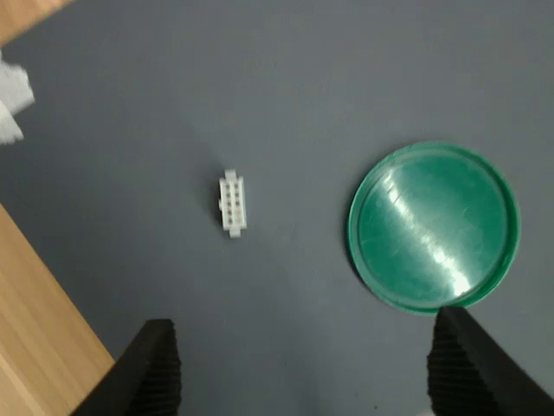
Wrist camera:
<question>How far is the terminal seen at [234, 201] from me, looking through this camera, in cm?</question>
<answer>24.4 cm, roughly.</answer>
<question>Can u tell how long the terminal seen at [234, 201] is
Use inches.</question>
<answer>Estimated 1.3 in.</answer>
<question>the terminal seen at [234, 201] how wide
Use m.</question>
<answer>Maybe 0.012 m.</answer>
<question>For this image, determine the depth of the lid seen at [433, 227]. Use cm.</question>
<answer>About 26.8 cm from the camera.</answer>
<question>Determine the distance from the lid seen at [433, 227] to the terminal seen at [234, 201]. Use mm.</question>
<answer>Close to 103 mm.</answer>
